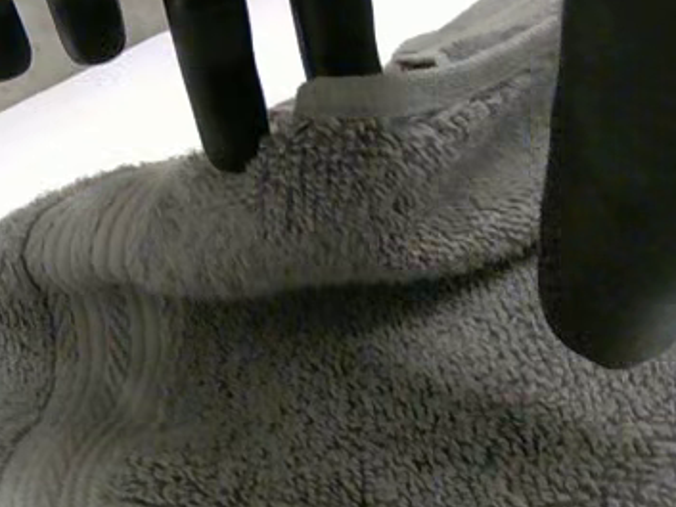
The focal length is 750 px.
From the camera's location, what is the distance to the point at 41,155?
1.721 feet

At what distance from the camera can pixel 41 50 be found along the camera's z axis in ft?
2.140

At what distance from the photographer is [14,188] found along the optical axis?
489 millimetres

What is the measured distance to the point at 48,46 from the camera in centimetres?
65.2
